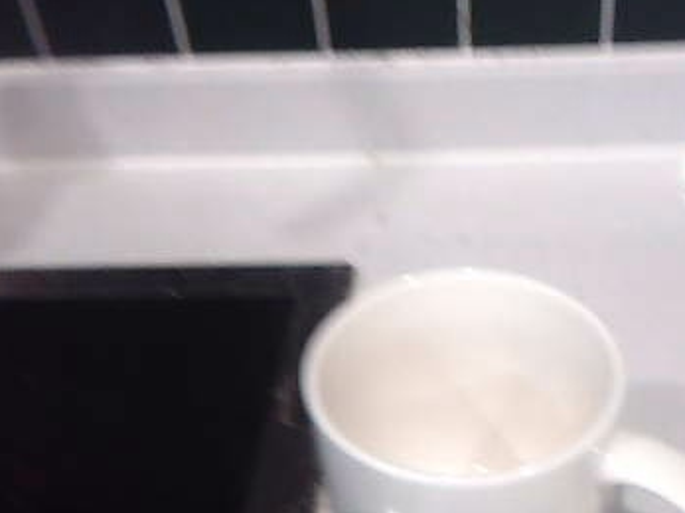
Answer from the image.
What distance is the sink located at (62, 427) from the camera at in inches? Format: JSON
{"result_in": 18.9}
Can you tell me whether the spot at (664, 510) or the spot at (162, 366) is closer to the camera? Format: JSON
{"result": "spot at (664, 510)"}
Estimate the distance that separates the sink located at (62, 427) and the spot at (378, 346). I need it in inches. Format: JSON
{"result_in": 10.6}
